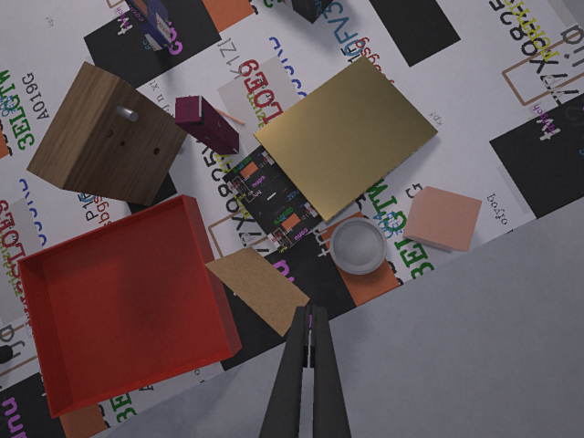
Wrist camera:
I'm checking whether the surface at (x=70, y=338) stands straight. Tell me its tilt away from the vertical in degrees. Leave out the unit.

90

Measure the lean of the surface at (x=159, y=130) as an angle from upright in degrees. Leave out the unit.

0

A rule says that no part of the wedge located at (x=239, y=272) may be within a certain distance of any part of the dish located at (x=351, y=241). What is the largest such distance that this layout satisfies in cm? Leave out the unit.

5

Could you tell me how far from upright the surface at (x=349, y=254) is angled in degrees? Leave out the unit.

90

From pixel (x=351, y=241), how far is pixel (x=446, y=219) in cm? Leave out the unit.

9

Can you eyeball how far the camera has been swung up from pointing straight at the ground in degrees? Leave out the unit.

12

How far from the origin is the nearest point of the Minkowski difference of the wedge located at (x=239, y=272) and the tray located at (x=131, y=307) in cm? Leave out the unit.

3

